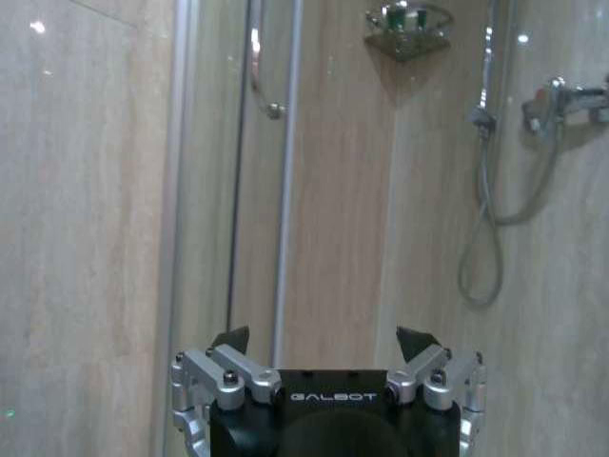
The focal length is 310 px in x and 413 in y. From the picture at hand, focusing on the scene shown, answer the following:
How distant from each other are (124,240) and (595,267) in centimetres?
118.7

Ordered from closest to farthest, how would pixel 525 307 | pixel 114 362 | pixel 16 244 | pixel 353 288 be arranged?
1. pixel 16 244
2. pixel 114 362
3. pixel 525 307
4. pixel 353 288

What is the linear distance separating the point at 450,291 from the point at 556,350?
313 millimetres

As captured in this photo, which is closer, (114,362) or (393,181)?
(114,362)

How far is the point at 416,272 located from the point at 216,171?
0.79 meters

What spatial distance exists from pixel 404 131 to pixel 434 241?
368 mm

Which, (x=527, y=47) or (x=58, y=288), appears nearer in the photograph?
(x=58, y=288)

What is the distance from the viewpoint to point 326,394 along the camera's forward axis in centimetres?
13.3

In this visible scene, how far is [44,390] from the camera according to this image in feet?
2.29

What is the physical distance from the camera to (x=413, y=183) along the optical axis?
48.21 inches

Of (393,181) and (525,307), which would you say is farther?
(393,181)

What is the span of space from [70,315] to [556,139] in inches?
50.32

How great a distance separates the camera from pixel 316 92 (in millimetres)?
1073

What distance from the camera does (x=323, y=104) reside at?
43.06 inches

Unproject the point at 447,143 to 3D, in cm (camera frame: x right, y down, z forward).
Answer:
(50.8, -24.0, 111.1)

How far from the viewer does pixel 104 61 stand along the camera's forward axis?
2.333 feet

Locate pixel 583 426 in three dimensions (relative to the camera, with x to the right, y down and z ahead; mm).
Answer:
(703, 371, 777)

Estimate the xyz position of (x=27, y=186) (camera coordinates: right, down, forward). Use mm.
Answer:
(-597, -72, 651)

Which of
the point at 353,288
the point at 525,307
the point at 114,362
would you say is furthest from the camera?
the point at 353,288

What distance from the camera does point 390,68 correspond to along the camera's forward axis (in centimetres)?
127.6

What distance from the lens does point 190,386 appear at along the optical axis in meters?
0.15

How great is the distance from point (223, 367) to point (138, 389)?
819 millimetres

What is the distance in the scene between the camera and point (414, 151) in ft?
4.03
